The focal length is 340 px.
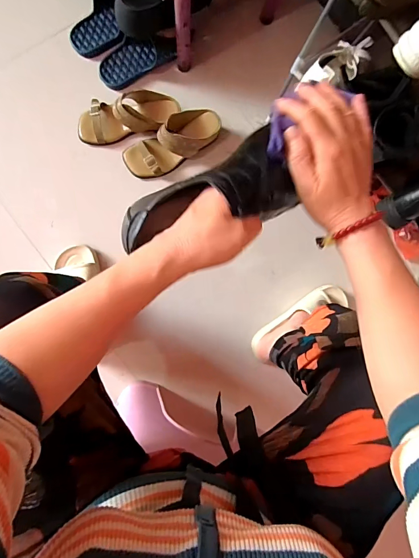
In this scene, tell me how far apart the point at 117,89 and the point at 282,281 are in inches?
24.37

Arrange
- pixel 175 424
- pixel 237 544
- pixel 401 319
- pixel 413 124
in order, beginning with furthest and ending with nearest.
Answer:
pixel 175 424 > pixel 413 124 > pixel 401 319 > pixel 237 544

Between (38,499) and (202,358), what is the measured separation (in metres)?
0.513

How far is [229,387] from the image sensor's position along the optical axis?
81.1 cm

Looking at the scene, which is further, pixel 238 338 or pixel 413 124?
pixel 238 338

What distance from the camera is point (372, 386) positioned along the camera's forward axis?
344 millimetres

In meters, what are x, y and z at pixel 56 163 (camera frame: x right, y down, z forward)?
(-0.357, -0.270, 0.796)

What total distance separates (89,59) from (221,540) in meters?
0.960

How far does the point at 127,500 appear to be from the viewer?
0.352m

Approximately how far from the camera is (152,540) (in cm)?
24.5

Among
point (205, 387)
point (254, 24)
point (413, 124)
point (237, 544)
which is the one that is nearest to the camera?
point (237, 544)

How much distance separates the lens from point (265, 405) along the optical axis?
2.591ft

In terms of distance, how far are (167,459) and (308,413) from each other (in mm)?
184

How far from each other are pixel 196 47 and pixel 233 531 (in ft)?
3.341

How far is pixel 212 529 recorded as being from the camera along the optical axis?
0.860 feet

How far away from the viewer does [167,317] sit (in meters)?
0.824

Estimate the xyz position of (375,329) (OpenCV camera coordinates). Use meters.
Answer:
(0.162, 0.050, 0.332)

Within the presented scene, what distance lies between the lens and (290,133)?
1.096 ft

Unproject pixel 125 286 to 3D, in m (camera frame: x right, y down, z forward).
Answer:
(-0.070, 0.006, 0.285)

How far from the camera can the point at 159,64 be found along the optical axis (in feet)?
2.743

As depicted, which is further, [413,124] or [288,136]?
[413,124]

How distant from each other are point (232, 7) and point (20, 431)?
40.54 inches

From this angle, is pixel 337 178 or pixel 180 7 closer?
pixel 337 178
